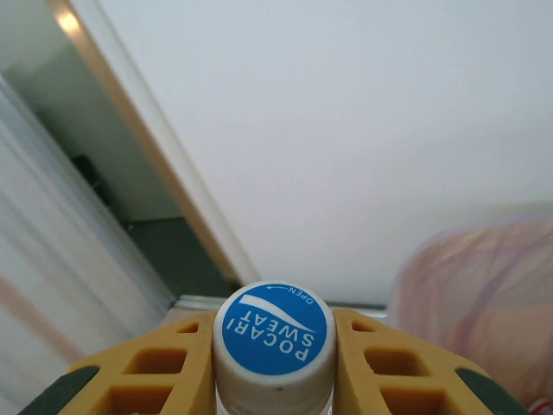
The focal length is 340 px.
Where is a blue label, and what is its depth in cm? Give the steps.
Pixel: (275, 323)
Opposite edges: (223, 329), (326, 329)
Size in the image = 326 - 223 = 103 px
Real size ≈ 2.3 cm
Distance from the camera = focal length * real size / size in the image = 340 * 2.3 / 103 = 7.6 cm
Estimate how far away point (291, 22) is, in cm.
46.5
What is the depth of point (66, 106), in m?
3.085
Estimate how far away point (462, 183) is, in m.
0.500
